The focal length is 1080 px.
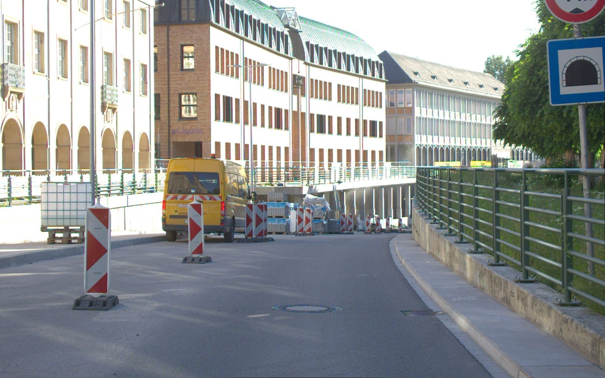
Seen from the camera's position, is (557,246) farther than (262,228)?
No

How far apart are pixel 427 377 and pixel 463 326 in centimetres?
338

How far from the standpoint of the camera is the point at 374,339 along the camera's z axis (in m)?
10.5

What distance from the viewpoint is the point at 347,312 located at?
12619 millimetres

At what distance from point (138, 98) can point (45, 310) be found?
183ft

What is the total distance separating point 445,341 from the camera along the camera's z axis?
10403 mm

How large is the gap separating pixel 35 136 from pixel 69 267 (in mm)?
33462

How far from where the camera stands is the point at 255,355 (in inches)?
372

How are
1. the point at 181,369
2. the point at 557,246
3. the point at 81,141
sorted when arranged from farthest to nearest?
1. the point at 81,141
2. the point at 557,246
3. the point at 181,369

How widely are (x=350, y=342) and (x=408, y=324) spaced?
1.59 meters

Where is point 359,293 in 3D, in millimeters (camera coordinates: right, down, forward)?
(824, 1514, 15139)

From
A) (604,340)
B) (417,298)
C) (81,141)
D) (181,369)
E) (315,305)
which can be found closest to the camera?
(604,340)

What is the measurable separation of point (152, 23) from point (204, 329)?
61.8 meters

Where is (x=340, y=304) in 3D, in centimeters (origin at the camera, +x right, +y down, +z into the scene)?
(50, 149, 1356)

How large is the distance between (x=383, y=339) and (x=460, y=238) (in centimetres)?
893

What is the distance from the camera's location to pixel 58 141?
54633 mm

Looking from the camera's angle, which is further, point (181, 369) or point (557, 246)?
point (557, 246)

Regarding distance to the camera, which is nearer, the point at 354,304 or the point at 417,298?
the point at 354,304

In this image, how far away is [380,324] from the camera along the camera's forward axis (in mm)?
11752

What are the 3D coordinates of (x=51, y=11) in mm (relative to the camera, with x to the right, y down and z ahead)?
(-12374, -8550, 53565)

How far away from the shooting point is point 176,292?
49.0 ft

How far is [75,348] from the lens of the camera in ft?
31.7

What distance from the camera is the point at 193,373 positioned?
27.9 ft
